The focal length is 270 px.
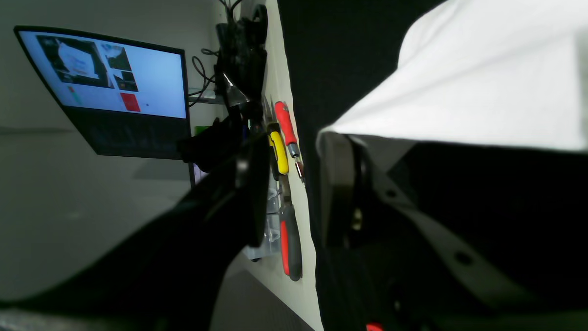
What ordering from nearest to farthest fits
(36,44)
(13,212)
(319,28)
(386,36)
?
(386,36) < (319,28) < (36,44) < (13,212)

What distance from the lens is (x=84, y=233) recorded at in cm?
144.2

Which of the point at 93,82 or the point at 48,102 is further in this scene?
the point at 48,102

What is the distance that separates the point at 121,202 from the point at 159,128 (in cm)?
75.4

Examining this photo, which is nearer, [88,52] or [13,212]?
[88,52]

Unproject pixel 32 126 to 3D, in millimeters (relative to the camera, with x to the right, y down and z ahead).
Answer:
(-1420, -213, 1468)

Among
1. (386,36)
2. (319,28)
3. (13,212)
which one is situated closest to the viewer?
(386,36)

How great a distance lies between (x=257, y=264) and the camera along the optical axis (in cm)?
72.8

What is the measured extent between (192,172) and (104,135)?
351 millimetres

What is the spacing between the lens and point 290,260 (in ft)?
1.319

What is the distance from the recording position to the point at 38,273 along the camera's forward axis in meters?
1.353

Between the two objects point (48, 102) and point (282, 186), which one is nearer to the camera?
point (282, 186)

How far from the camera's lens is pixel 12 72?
4.796 feet

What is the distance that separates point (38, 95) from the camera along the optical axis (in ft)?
4.892

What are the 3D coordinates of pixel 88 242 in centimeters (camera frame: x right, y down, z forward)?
(-110.1, 41.5, 144.0)

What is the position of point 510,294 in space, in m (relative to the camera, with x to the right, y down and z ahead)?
(0.041, 0.024, 0.048)

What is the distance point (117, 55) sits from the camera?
775 mm

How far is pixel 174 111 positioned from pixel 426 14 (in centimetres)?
95.0

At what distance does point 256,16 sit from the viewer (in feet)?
1.729

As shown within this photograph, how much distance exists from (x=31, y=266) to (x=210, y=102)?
1292 mm

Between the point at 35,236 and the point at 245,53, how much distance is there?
161.9 cm

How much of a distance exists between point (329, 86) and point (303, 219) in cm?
18.8

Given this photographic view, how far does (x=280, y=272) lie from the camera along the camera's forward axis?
1.705 ft
